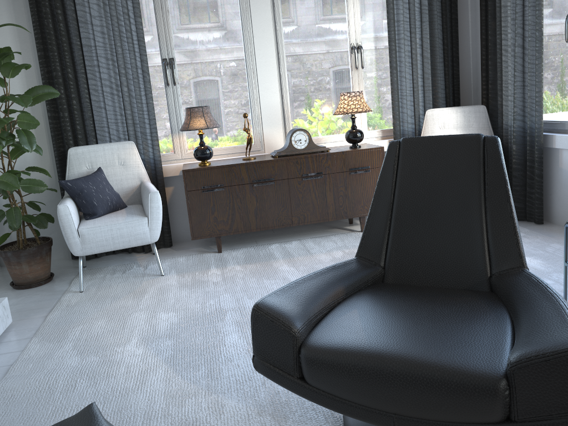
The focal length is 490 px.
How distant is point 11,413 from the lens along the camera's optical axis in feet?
5.68

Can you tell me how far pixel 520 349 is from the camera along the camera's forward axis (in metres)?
1.07

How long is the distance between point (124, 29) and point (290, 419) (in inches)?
112

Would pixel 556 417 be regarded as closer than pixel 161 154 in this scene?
Yes

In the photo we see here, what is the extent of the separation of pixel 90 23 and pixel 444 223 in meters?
2.81

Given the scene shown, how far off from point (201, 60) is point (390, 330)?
2.83 meters

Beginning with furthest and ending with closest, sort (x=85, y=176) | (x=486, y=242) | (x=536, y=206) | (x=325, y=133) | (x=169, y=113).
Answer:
(x=325, y=133), (x=169, y=113), (x=536, y=206), (x=85, y=176), (x=486, y=242)

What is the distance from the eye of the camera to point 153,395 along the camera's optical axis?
175 cm

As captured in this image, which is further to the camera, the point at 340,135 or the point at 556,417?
the point at 340,135

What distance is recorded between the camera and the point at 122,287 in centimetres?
290

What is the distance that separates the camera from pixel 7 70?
2743mm

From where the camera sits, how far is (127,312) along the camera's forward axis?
2.52 m

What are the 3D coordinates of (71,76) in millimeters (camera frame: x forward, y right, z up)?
(3343, -1443, 796)

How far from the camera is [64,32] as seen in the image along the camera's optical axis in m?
3.29

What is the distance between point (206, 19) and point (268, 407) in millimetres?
2833

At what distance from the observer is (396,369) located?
1.16 meters

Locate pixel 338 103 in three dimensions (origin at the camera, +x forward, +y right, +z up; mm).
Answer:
(3858, 429, 705)

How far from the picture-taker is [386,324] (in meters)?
1.33

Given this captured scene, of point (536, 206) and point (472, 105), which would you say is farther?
point (472, 105)

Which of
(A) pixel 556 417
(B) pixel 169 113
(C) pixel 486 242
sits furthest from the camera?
(B) pixel 169 113

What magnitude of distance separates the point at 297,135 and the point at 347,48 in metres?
0.91

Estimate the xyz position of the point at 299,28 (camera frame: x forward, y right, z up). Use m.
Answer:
(3.71, 0.12, 1.25)

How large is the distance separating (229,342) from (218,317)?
0.27m
